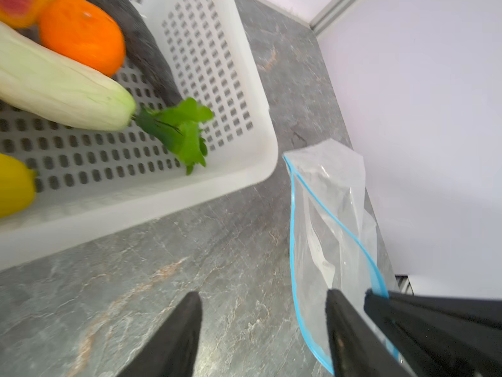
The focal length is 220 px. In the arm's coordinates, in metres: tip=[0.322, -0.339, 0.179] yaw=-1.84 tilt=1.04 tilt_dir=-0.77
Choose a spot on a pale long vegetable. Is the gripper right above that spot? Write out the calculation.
Pale long vegetable: at (38, 78)
Going straight down, the gripper lands at: (152, 292)
Error right in the image ≈ -0.113 m
Error up in the image ≈ 0.133 m
Image right, in the arm's axes = (cos(yaw), sin(yaw)) = (cos(-1.84), sin(-1.84)) = (-0.266, -0.964)
Image up, in the arm's axes = (-sin(yaw), cos(yaw)) = (0.964, -0.266)
Move = error right · image right + error up · image up = -0.113 · (-0.266, -0.964) + 0.133 · (0.964, -0.266) = (0.158, 0.074) m
Target = tip + move = (0.322, -0.339) + (0.158, 0.074) = (0.480, -0.265) m
Length of the move = √(0.158² + 0.074²) = 0.174 m
Lined up (within 0.02 m)? 0.174 ≥ 0.02, so no
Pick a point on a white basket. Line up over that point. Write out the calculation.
White basket: at (241, 91)
Going straight down, the gripper lands at: (152, 292)
Error right in the image ≈ 0.025 m
Error up in the image ≈ 0.171 m
Image right, in the arm's axes = (cos(yaw), sin(yaw)) = (cos(-1.84), sin(-1.84)) = (-0.266, -0.964)
Image up, in the arm's axes = (-sin(yaw), cos(yaw)) = (0.964, -0.266)
Move = error right · image right + error up · image up = 0.025 · (-0.266, -0.964) + 0.171 · (0.964, -0.266) = (0.158, -0.070) m
Target = tip + move = (0.322, -0.339) + (0.158, -0.070) = (0.480, -0.409) m
Length of the move = √(0.158² + (-0.070)²) = 0.173 m
Lined up already (within 0.02 m)? 0.173 ≥ 0.02, so no
